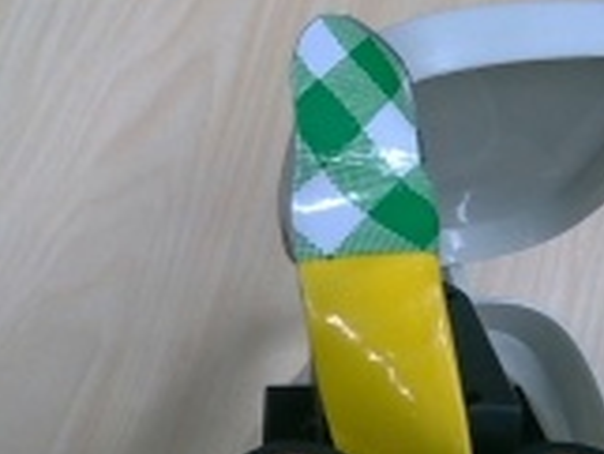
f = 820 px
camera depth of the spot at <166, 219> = 0.303 m.
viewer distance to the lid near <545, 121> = 0.165 m.
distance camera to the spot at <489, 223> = 0.194 m.
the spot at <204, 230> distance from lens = 0.304 m.
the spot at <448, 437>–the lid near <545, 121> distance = 0.103 m.
